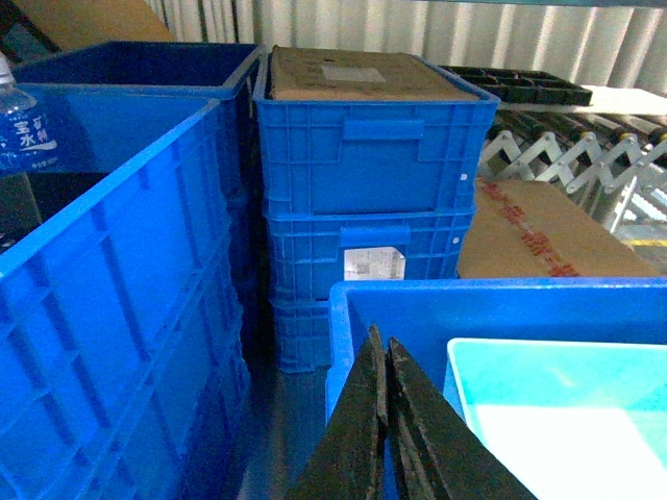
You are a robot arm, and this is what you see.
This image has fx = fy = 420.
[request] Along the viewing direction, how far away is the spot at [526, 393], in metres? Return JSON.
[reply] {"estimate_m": 0.491}
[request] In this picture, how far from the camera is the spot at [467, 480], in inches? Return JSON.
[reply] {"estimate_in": 2.4}
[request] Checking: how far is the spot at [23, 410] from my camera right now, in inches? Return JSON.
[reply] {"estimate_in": 8.7}
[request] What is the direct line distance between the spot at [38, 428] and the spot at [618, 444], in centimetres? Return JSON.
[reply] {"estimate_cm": 53.7}
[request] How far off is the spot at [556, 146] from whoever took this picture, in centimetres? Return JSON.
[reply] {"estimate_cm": 107.1}
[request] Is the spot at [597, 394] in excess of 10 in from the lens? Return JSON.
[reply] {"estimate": true}
